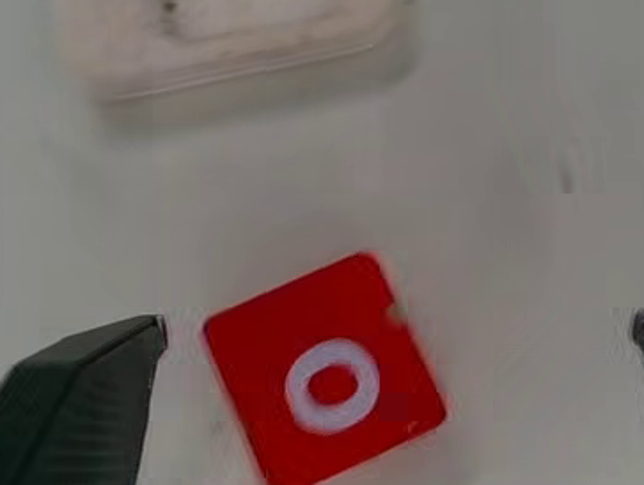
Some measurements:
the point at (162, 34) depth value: 14 cm.
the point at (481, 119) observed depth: 14 cm.
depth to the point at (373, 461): 12 cm.
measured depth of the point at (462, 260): 13 cm.
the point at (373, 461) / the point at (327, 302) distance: 3 cm.
